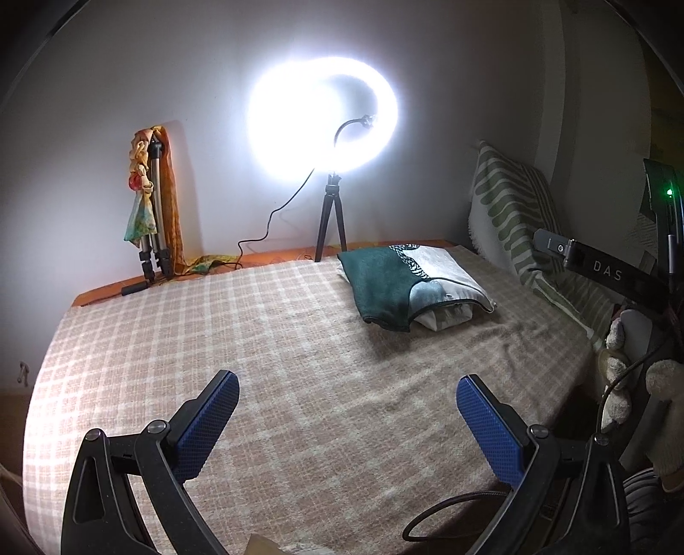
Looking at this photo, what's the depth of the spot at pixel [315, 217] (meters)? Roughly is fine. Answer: Approx. 0.64 meters.
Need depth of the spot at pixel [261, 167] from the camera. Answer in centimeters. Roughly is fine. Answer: Approx. 52 centimeters.
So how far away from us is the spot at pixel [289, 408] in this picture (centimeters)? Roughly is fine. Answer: Approx. 30 centimeters.
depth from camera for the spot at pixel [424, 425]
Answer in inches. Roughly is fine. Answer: Approx. 11 inches.
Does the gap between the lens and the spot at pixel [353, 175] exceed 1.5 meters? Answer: No.
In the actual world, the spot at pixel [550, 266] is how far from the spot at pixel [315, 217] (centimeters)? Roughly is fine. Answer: Approx. 83 centimeters.
